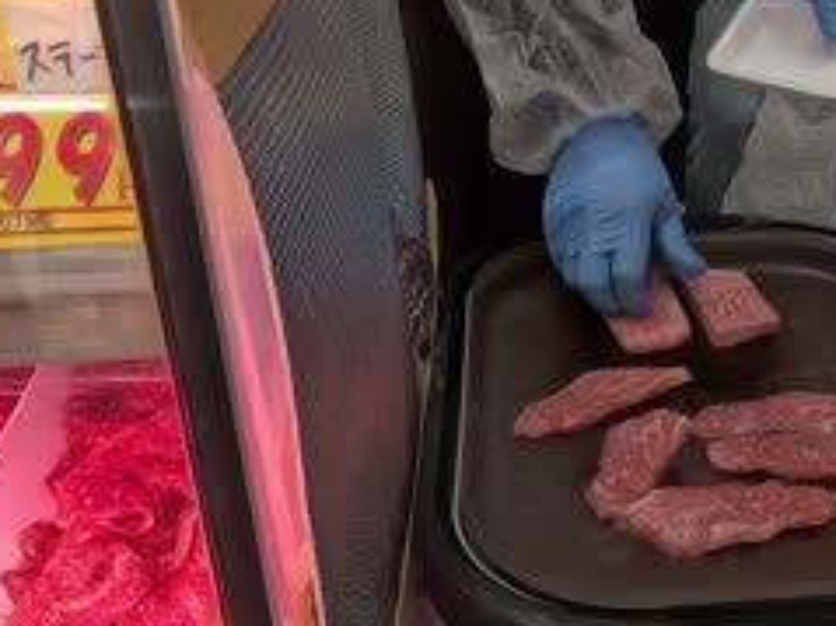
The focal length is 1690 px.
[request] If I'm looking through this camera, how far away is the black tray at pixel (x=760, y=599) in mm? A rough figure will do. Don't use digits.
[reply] One thousand fifty millimetres
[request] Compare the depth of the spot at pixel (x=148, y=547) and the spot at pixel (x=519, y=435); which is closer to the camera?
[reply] The spot at pixel (x=148, y=547)
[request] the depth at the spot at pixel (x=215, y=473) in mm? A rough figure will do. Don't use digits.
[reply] Six hundred twenty-seven millimetres
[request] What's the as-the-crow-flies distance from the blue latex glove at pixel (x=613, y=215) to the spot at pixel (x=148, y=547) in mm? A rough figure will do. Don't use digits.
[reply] Five hundred eighty-nine millimetres
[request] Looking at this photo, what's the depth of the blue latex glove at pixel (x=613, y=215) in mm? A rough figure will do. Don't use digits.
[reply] One thousand three hundred fifty-six millimetres
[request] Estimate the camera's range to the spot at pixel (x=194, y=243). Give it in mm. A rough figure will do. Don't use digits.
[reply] Six hundred three millimetres
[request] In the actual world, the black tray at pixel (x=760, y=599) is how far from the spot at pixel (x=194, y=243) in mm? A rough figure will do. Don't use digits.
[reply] Five hundred thirty millimetres
